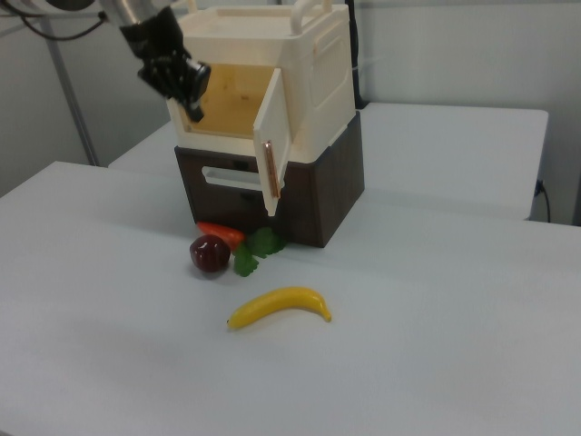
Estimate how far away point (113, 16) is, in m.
0.71
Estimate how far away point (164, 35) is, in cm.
73.5
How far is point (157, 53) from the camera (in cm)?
74.3
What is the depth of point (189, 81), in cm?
81.1
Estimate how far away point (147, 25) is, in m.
0.72
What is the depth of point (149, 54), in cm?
74.5
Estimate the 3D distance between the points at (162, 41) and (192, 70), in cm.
5.8
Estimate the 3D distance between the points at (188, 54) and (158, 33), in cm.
5.5
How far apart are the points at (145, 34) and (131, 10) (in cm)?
3.8
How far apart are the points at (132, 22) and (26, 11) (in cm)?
12.2
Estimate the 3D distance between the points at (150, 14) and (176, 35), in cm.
5.2
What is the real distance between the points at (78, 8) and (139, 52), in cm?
12.5
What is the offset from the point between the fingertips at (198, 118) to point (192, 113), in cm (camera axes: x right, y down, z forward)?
-0.6, -0.3, -2.0
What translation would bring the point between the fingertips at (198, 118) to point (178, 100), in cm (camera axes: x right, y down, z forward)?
-2.5, -2.1, -3.2
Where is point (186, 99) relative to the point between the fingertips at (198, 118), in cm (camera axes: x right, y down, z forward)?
-1.0, -2.0, -4.3
